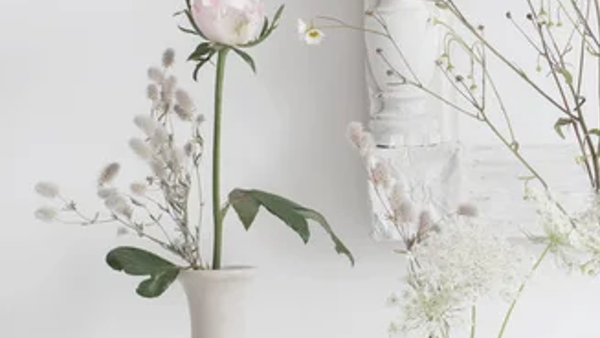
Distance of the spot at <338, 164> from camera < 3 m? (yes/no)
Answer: yes
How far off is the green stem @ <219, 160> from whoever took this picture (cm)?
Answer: ~139.3 cm
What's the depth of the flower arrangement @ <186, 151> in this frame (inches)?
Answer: ~56.1 in
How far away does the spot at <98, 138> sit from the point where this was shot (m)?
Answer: ~1.482 m
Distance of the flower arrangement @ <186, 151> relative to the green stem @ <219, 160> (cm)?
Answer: ~4.1 cm
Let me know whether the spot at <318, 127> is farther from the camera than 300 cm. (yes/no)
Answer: no
